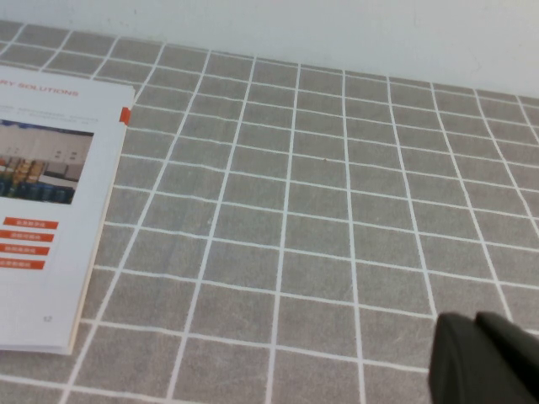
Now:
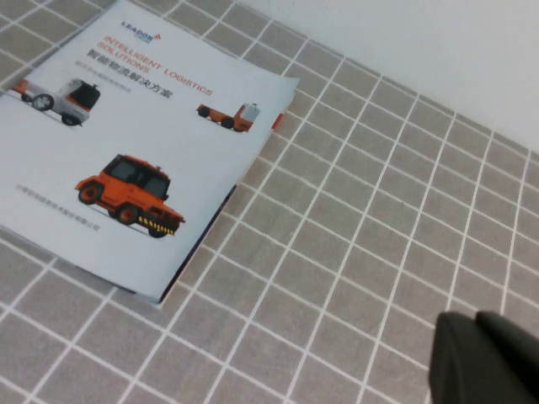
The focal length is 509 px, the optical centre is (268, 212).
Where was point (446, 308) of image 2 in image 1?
[418, 245]
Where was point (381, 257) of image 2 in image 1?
[324, 216]
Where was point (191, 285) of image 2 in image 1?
[92, 317]
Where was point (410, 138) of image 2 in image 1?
[308, 102]
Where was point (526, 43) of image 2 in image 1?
out of view
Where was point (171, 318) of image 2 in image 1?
[72, 367]
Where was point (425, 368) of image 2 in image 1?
[425, 316]
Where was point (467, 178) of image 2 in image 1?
[382, 122]
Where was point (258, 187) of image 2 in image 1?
[152, 187]
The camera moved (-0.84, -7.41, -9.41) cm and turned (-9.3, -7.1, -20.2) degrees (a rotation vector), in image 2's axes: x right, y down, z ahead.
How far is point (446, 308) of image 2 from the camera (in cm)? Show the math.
Match in image 1: (418, 245)
Lens distortion: small
Without the rotation = (418, 245) rotated by (9.3, 7.1, 20.2) degrees = (480, 227)
Parallax in y = 227 − 308 = -81 px
Pixels from centre = 227 − 212 = 15 px
Depth = (focal length × move down − pixels from centre × move ahead) / parallax = (509 × (-7.41) − 15 × (-9.41)) / (-81) = (-3771.69 − (-141.15)) / (-81) = -3630.54 / (-81) = 44.8 cm
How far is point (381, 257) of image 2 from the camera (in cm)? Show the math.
Match in image 1: (324, 216)
Lens distortion: small
Without the rotation = (324, 216) rotated by (9.3, 7.1, 20.2) degrees = (398, 165)
Parallax in y = 165 − 257 = -92 px
Pixels from centre = 165 − 212 = -47 px
Depth = (focal length × move down − pixels from centre × move ahead) / parallax = (509 × (-7.41) − (-47) × (-9.41)) / (-92) = (-3771.69 − 442.27) / (-92) = -4213.96 / (-92) = 45.8 cm
